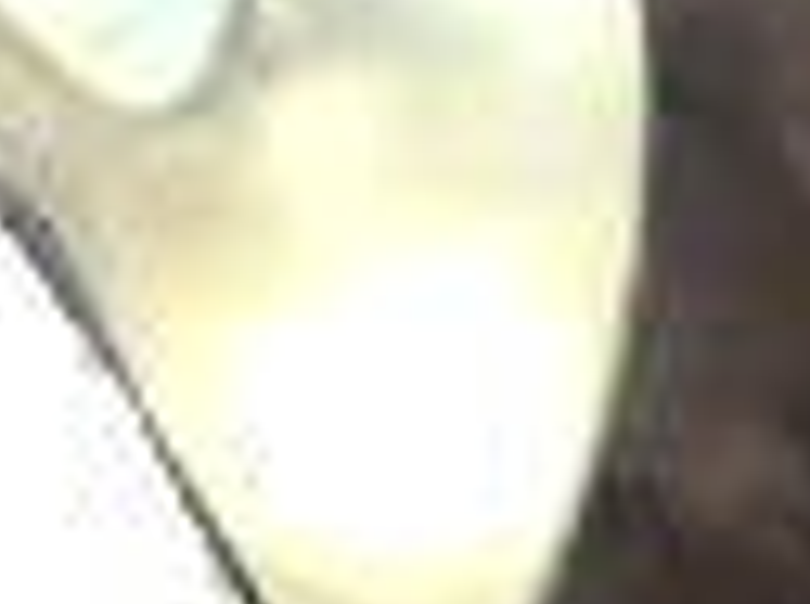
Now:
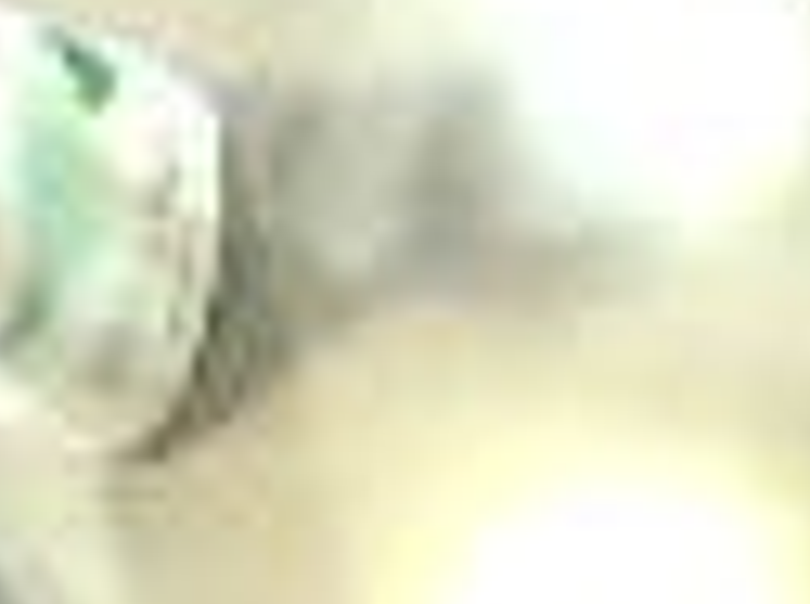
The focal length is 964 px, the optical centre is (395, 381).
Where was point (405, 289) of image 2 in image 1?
[347, 51]
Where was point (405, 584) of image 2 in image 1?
[323, 207]
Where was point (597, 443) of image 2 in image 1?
[439, 150]
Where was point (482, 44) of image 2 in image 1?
out of view
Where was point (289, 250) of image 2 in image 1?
[270, 10]
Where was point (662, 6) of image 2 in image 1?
out of view
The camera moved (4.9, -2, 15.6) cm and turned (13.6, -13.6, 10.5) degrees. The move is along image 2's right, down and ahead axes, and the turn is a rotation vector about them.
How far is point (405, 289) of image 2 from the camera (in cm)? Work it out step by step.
In image 1: (347, 51)
Lens distortion: too large to triangulate
Depth ≈ 19.2 cm
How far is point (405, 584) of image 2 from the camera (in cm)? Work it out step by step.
In image 1: (323, 207)
Lens distortion: small
With the camera's turn undone = (323, 207) rotated by (-13.6, 13.6, -10.5) degrees = (543, 432)
Shift in y = 432 − 584 = -152 px
Pixels from centre = 432 − 381 = 51 px
Depth = (focal length × move down − pixels from centre × move ahead) / shift = (964 × (-2) − 51 × 15.6) / (-152) = (-1928 − 795.6) / (-152) = -2723.6 / (-152) = 17.9 cm
